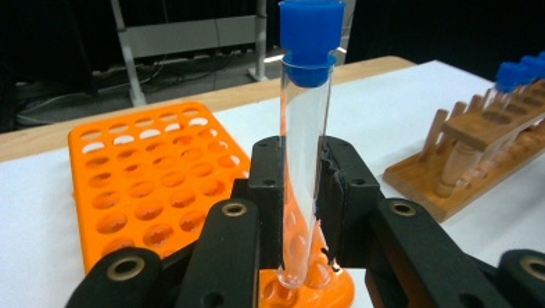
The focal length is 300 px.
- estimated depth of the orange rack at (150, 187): 0.2 metres.
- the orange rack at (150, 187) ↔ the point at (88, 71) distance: 1.5 metres.
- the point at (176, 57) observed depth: 2.1 metres.
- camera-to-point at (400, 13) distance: 1.2 metres.
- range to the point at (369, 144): 0.4 metres.
